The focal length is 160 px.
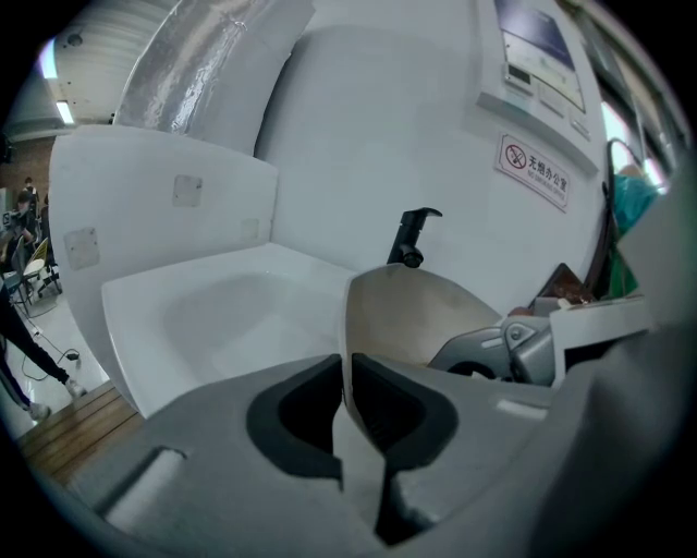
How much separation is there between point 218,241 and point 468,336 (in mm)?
463

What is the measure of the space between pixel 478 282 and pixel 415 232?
0.805 feet

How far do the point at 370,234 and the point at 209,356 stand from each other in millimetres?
414

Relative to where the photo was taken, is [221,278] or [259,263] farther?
[259,263]

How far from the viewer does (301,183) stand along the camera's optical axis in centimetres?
41.3

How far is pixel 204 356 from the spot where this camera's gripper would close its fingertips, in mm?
263

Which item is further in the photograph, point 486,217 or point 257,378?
point 486,217

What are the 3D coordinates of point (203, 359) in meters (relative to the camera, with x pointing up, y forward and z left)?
(-0.134, 0.195, 0.228)

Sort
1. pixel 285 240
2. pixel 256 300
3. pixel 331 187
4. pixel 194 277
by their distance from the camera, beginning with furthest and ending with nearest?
pixel 285 240
pixel 331 187
pixel 256 300
pixel 194 277

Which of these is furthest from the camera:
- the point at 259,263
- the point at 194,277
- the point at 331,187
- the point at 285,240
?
the point at 285,240

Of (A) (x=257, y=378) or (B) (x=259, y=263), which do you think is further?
(B) (x=259, y=263)

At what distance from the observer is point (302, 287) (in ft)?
1.03

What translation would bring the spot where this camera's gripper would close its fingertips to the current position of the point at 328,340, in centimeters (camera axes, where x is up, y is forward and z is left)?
(-7.7, 20.2, 4.4)

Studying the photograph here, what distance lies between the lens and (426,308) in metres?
0.26

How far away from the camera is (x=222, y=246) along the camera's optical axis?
1.097 ft

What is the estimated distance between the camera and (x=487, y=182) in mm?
288

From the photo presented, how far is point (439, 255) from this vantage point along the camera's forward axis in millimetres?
365

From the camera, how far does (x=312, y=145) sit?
0.38m

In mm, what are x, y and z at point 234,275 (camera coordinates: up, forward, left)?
(-1, 266, 203)

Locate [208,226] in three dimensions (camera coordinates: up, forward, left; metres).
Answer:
(0.105, 0.285, 0.296)

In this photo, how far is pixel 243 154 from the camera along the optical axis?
0.31m

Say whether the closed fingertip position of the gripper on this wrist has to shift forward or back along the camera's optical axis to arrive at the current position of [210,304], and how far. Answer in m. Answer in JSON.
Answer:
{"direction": "forward", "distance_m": 0.103}

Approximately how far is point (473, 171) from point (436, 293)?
31.2 cm

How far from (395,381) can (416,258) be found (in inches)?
7.00

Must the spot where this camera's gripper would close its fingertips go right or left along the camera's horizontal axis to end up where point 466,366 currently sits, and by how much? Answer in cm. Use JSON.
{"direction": "right", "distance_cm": 8.9}

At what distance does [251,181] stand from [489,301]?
68.7 cm

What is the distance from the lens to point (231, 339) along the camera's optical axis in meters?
0.25
